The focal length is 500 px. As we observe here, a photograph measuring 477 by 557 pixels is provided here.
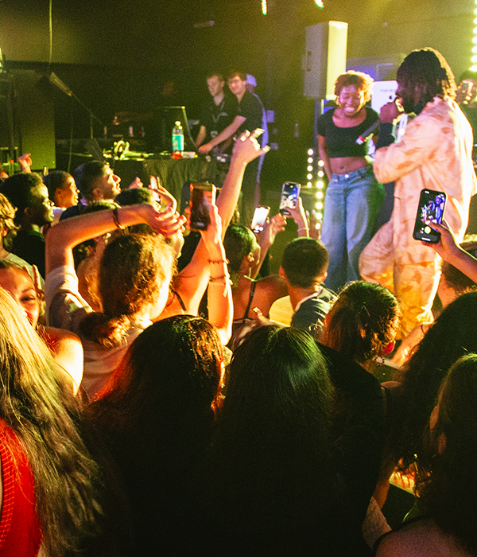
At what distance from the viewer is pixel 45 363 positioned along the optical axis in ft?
2.93

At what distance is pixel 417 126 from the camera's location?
8.80 ft

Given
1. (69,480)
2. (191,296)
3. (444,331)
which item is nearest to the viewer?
(69,480)

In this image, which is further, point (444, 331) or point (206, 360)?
point (444, 331)

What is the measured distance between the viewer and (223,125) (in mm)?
6211

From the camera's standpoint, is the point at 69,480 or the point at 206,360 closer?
the point at 69,480

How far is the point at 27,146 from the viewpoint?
263 inches

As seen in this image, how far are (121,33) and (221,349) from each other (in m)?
8.06

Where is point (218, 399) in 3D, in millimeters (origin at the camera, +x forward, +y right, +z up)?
(1050, -42, -254)

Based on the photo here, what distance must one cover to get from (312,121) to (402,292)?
444 centimetres

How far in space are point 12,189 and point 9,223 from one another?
687 millimetres

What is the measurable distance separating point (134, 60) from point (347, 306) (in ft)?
25.7

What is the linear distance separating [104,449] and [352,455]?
0.47 m

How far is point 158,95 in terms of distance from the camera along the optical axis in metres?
8.62

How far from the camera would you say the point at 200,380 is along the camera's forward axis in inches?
39.6

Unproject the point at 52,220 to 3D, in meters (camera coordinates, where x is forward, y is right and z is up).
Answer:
(2.91, -1.08, 0.33)

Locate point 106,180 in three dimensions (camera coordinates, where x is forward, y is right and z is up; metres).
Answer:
(3.15, -0.83, 0.62)

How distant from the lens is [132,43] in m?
8.02

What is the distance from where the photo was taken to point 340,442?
38.8 inches

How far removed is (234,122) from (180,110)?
93 cm

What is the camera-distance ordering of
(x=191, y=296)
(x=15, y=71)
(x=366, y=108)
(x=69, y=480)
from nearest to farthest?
1. (x=69, y=480)
2. (x=191, y=296)
3. (x=366, y=108)
4. (x=15, y=71)

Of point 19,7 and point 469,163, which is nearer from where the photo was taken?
point 469,163

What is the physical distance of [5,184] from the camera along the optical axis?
9.23 ft
